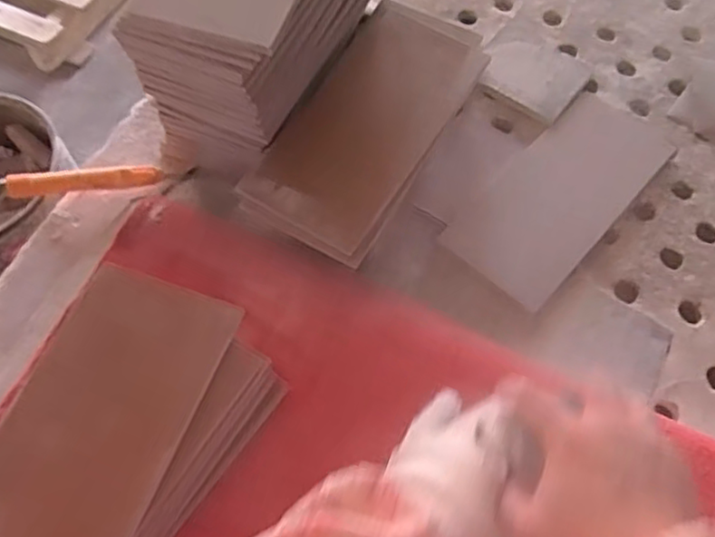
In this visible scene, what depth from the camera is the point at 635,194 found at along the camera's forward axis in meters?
0.69

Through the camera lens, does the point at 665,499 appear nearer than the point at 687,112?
Yes

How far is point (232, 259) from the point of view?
603 mm

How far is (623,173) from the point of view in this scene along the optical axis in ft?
2.29

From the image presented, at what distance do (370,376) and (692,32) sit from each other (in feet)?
2.03

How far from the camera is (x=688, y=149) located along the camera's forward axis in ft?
2.34

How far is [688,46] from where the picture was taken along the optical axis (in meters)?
0.79

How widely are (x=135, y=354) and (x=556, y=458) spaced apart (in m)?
0.32

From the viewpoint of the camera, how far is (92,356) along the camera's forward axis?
0.50 m

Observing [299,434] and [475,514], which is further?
[299,434]

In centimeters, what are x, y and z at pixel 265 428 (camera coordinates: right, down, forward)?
(-7.2, 12.7, 52.5)

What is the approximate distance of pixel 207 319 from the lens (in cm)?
51.4

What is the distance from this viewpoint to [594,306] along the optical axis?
62.5cm

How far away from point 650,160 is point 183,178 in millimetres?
506

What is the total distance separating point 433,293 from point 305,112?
0.21 metres

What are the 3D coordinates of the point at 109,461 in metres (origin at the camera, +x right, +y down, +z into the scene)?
(-0.175, 0.136, 0.473)

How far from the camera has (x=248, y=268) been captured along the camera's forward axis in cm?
59.8

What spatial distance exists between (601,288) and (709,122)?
267 mm

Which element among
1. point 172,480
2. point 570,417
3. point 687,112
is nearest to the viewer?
point 570,417

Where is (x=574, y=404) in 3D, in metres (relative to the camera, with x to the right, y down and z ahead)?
(0.134, 0.084, 0.398)

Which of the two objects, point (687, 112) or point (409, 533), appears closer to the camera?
point (409, 533)

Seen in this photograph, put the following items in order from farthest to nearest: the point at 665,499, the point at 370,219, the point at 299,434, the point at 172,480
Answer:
the point at 370,219 → the point at 299,434 → the point at 172,480 → the point at 665,499

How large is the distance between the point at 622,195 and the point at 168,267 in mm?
467
